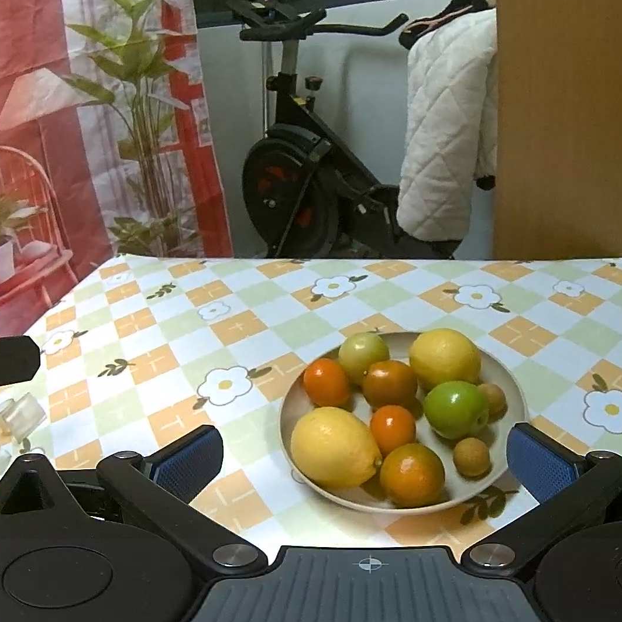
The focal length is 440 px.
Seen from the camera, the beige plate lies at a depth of 34.4 centimetres.
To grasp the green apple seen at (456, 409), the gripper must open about 4.6 centimetres.
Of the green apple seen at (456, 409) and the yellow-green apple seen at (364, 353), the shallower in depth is the green apple.
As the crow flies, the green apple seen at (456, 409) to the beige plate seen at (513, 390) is 6.4 centimetres.
